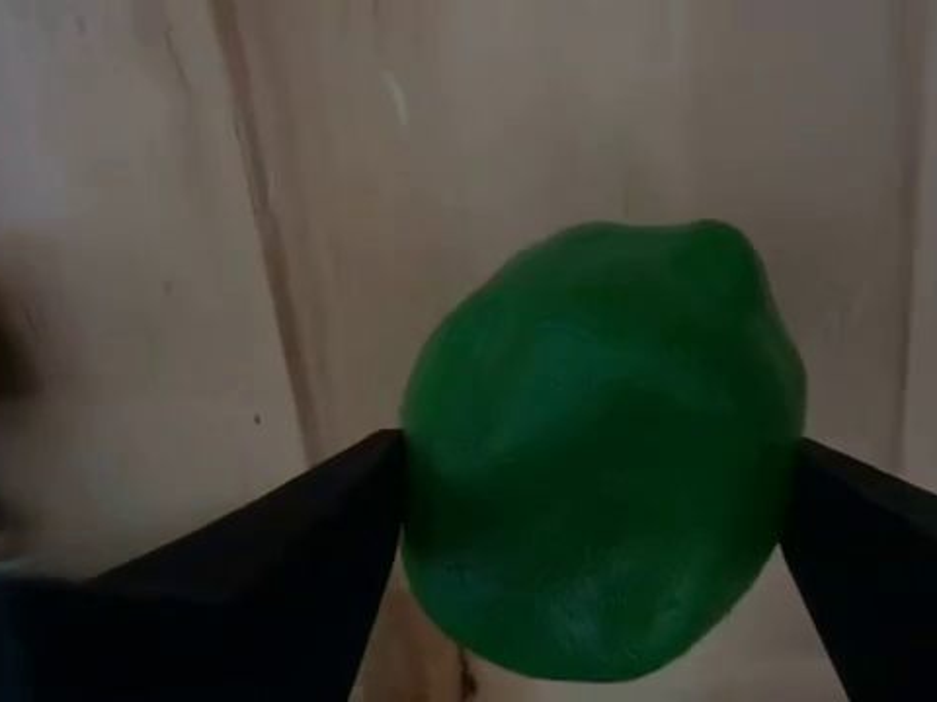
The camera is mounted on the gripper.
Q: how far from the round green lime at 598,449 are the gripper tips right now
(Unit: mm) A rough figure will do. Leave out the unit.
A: 22
